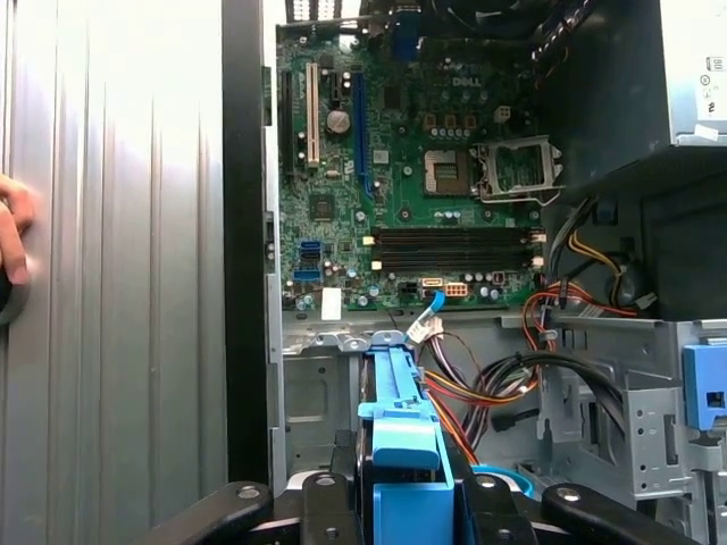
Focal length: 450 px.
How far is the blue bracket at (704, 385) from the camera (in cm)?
24.9
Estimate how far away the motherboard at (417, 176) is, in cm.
40.2
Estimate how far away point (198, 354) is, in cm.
38.1
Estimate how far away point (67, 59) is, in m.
0.383
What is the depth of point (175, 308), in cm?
38.1
